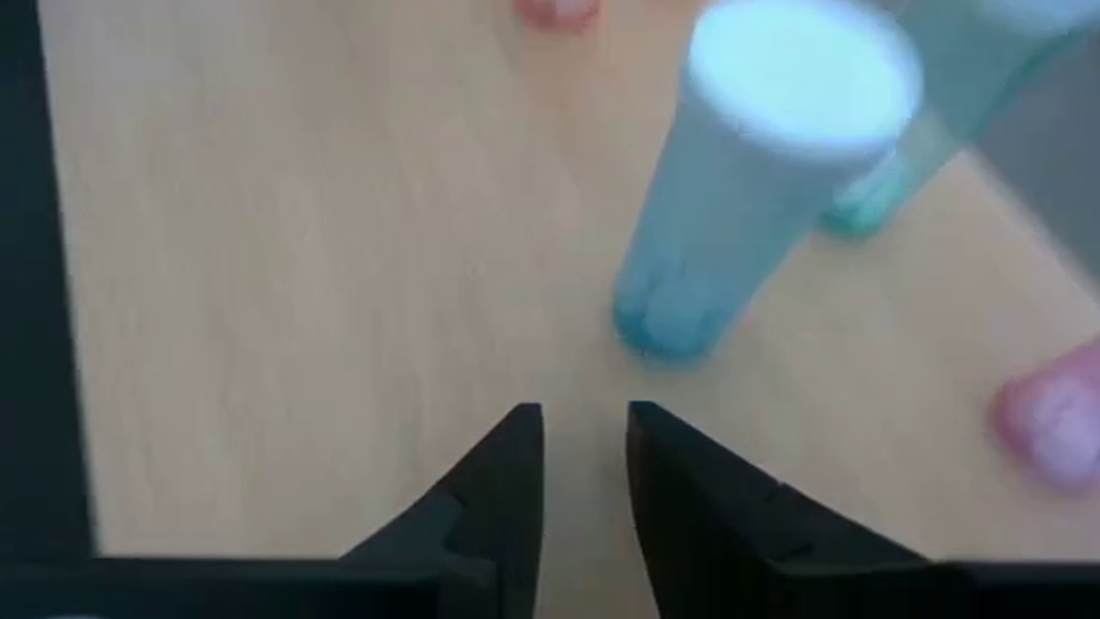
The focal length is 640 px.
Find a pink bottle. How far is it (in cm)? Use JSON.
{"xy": [1071, 411], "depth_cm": 11.1}
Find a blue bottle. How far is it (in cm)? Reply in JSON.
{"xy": [800, 91], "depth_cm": 7.4}
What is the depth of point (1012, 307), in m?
0.134
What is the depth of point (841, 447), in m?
0.119
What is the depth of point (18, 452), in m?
0.109
